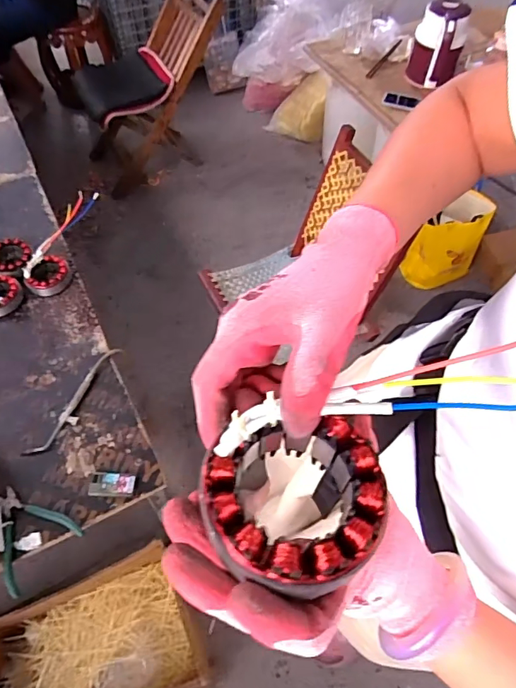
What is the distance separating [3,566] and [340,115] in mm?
1816

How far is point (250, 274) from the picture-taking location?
118.9 centimetres

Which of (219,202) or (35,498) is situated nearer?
(35,498)

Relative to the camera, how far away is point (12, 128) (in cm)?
123.8

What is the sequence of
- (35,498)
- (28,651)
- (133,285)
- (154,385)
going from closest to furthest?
1. (35,498)
2. (28,651)
3. (154,385)
4. (133,285)

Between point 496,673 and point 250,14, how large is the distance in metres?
2.532

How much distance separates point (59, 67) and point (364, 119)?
58.19 inches

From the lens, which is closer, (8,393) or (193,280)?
(8,393)

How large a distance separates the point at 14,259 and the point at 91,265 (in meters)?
0.735

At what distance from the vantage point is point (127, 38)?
1.986m

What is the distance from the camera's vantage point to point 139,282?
1.698 meters

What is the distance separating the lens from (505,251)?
159.2 centimetres

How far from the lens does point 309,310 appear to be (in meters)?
0.243

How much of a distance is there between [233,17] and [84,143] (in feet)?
2.972

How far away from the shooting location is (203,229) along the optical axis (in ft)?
5.885

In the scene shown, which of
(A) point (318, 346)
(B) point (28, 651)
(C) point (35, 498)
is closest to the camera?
(A) point (318, 346)

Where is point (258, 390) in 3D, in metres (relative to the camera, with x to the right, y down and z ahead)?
(0.000, 0.027, 0.279)

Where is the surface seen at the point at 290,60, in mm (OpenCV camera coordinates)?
(130, -1141, 1814)

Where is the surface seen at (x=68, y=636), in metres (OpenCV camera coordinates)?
(-0.363, 0.558, 0.925)

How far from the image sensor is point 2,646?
3.045 feet

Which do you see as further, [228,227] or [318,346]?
[228,227]

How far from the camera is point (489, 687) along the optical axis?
282mm

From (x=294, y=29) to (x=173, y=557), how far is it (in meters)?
2.109
